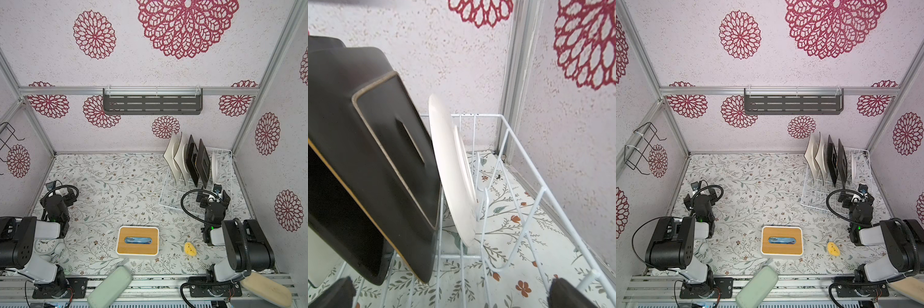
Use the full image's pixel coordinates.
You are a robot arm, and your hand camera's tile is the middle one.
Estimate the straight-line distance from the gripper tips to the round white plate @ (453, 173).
10.6 cm
